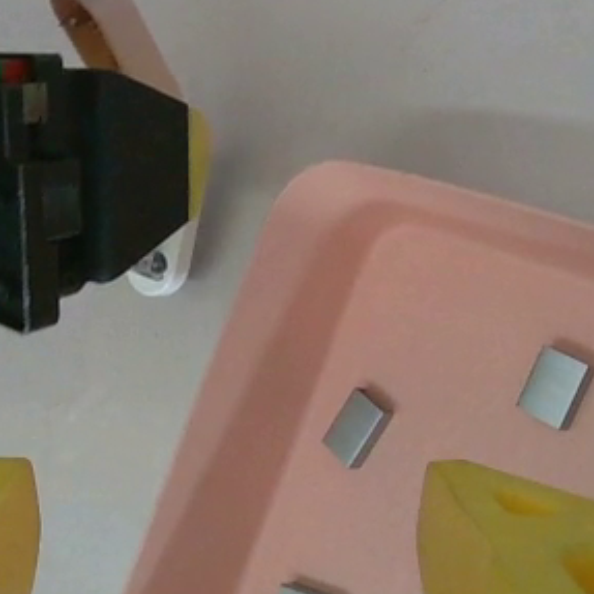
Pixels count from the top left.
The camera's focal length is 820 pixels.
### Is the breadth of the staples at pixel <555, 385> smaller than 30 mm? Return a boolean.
True

